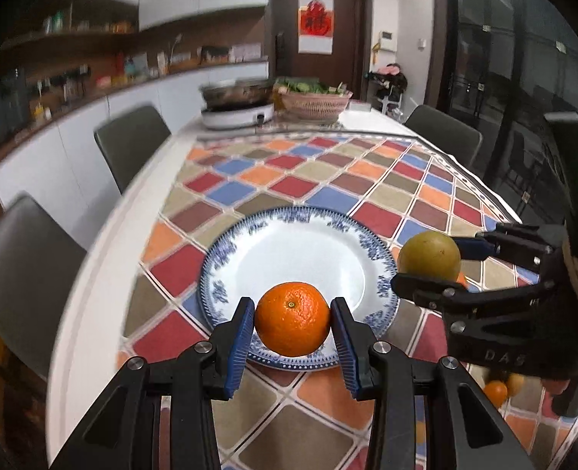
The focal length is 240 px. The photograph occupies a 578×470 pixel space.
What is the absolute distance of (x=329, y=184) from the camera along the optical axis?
1.319 ft

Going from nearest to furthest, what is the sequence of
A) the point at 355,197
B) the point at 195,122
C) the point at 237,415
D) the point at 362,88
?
the point at 237,415 → the point at 355,197 → the point at 195,122 → the point at 362,88

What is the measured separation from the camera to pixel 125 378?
2.03 inches

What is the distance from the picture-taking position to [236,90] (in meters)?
0.589

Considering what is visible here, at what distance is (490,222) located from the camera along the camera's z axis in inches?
13.28

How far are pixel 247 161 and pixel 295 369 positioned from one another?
42.3cm

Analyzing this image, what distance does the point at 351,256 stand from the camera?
0.272 meters

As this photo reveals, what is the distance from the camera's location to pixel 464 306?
8.7cm

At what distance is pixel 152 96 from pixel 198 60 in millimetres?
527

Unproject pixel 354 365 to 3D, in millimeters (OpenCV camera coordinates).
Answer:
(22, 43, 67)

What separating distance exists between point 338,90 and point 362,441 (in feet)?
2.950

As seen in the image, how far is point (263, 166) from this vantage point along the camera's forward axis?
1.505 ft

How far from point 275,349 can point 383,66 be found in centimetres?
252.9

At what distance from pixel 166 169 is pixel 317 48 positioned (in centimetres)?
213.9

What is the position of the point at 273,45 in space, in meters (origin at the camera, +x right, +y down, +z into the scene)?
(-0.142, -1.718, 1.615)

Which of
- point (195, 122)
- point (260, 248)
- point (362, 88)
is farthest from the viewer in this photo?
point (362, 88)

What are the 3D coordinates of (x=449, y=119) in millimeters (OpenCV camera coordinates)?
(581, -428, 633)

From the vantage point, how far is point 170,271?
0.849ft

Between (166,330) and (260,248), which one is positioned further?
(260,248)

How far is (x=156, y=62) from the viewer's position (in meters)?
1.341

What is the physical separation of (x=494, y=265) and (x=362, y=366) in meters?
0.350

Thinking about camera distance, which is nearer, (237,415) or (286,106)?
(237,415)
